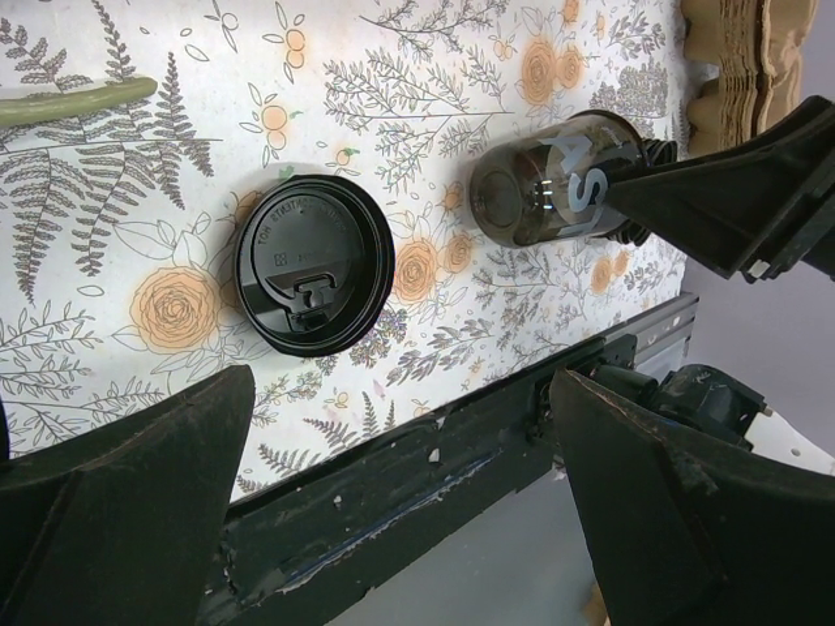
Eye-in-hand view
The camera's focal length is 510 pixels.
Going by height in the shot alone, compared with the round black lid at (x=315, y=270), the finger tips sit lower.
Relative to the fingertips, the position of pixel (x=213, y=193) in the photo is higher.
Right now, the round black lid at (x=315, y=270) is 5.3 inches from the gripper tips.
